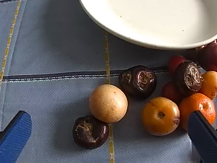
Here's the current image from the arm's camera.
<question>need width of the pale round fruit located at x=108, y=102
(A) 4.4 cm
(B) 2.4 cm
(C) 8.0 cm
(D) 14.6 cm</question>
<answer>A</answer>
